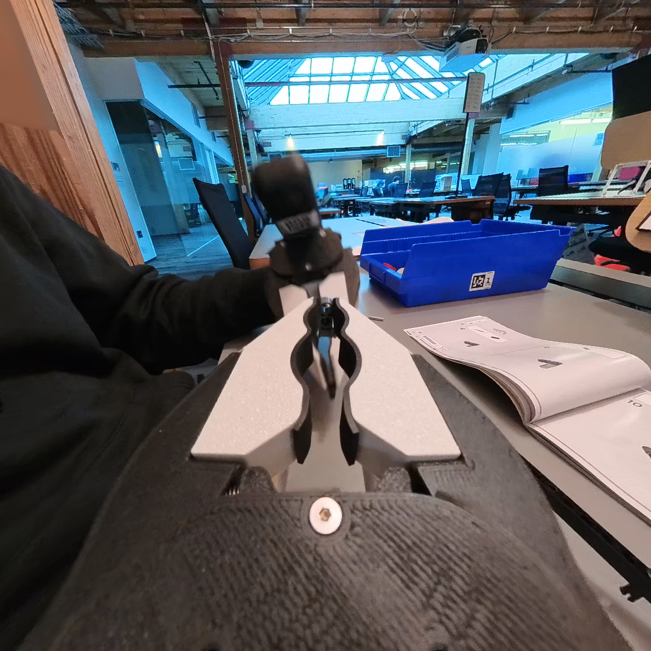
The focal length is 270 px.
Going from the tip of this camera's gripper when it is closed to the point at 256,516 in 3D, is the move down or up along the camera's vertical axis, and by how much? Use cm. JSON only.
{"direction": "down", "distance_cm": 4.9}

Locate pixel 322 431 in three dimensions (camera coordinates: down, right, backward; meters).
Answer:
(0.087, -0.002, -0.223)

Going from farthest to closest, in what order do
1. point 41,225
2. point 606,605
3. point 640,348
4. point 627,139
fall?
point 627,139 → point 640,348 → point 41,225 → point 606,605

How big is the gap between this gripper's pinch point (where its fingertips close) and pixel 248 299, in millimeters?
214

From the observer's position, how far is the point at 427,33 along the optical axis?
4244mm

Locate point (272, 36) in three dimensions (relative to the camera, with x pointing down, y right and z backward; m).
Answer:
(-4.216, -0.769, -3.984)

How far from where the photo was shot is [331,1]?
3842mm

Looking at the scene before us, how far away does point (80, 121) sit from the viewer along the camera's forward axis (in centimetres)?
62.5

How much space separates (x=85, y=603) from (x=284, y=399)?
0.05 meters

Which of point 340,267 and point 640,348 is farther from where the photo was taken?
point 640,348

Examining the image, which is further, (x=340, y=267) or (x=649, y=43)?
(x=649, y=43)

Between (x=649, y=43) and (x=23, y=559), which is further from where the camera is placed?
(x=649, y=43)

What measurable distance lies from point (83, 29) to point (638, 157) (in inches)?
223.92

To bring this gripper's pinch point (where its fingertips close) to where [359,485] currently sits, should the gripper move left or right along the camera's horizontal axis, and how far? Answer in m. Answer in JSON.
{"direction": "right", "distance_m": 0.022}

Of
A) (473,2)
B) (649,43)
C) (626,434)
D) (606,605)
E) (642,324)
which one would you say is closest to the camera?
(606,605)

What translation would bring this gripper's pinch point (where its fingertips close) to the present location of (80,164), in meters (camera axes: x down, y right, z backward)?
(-0.346, -0.548, -0.459)

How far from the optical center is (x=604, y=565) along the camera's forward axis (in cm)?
13.5

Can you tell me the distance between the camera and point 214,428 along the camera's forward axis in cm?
6.9

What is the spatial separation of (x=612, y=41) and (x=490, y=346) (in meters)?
7.81

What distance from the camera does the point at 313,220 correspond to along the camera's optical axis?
0.26 m

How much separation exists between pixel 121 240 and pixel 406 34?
5740mm

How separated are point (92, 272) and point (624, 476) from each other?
49.6cm

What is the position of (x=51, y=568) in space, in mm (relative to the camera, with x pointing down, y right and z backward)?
(128, -145, -144)

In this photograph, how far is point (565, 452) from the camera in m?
0.19

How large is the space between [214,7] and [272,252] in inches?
195.93

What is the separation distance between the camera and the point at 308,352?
0.11m

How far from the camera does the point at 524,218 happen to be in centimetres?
489.8
